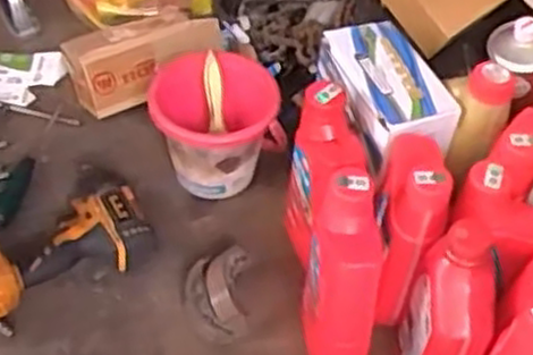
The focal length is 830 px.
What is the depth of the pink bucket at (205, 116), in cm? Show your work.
Edges: (213, 51), (213, 200)
True size ≈ 18.1 cm
Size in pixels = 200 − 51 = 149 px
Depth = focal length × true size / size in pixels = 830 × 18.1 / 149 = 100.8 cm
